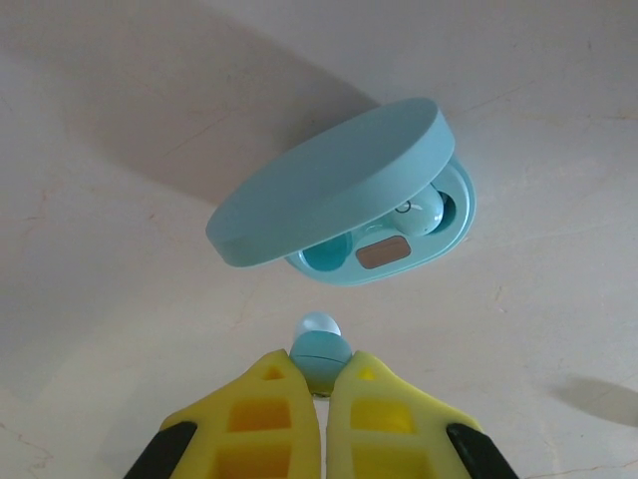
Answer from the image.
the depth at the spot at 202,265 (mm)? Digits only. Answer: 154
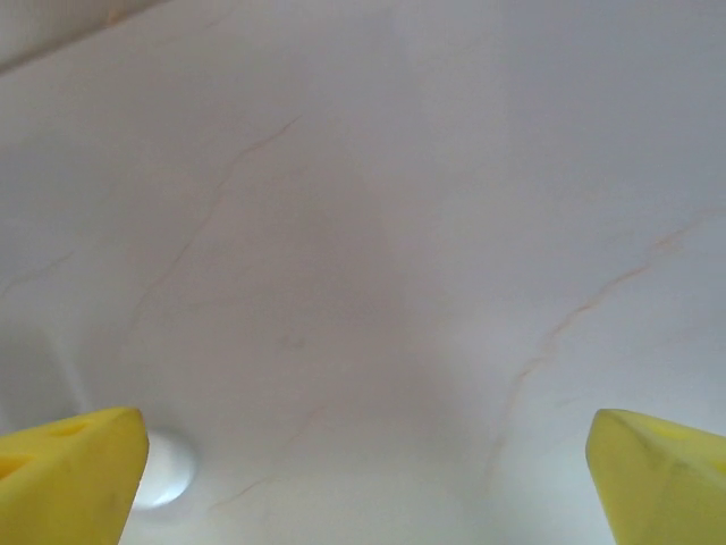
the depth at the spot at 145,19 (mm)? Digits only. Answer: 472
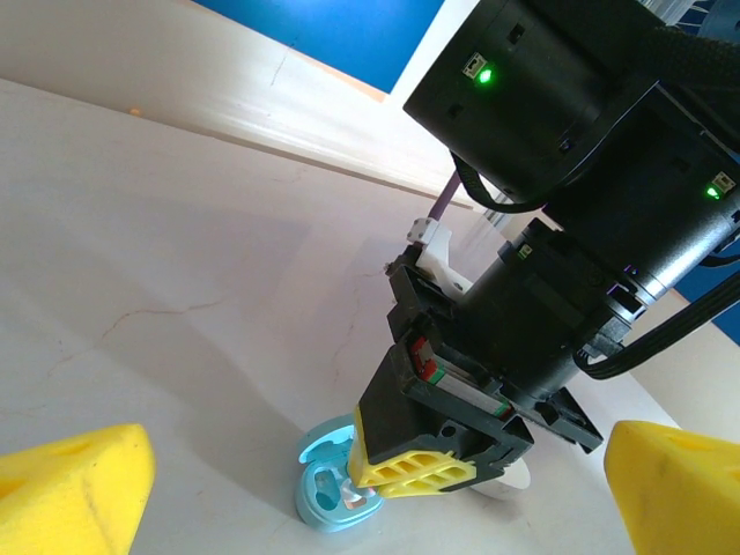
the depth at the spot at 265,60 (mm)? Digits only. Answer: 550
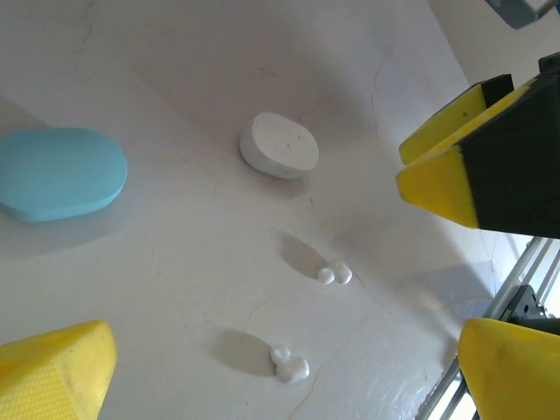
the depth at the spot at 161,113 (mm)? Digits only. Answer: 224
